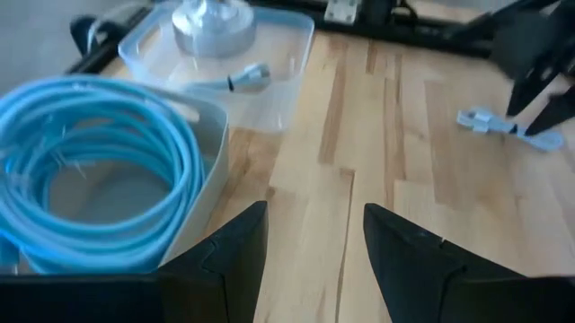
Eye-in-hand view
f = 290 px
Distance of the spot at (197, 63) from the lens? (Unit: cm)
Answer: 42.1 centimetres or so.
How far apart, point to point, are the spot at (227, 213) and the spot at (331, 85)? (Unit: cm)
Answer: About 23.5 centimetres apart.
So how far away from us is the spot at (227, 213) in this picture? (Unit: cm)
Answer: I'd estimate 28.3 centimetres.
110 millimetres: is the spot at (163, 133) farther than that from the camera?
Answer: yep
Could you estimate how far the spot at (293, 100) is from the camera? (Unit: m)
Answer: Maybe 0.386 metres.
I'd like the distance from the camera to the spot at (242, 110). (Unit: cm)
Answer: About 36.7 centimetres from the camera.
